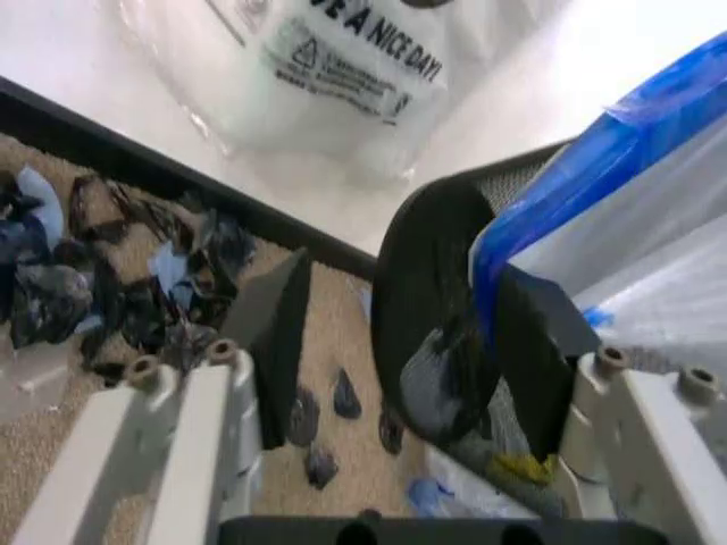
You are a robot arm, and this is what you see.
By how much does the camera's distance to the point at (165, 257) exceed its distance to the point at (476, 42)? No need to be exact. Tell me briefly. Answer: Depth-wise, the point at (165, 257) exceeds the point at (476, 42) by 7cm.
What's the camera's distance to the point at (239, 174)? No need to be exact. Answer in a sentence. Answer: The range from the camera to the point at (239, 174) is 44cm.
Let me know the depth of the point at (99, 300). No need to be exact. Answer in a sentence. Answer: The distance between the lens and the point at (99, 300) is 35cm.
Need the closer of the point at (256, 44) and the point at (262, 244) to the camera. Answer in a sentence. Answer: Weighing the point at (256, 44) against the point at (262, 244) for camera distance, the nearer is the point at (256, 44).
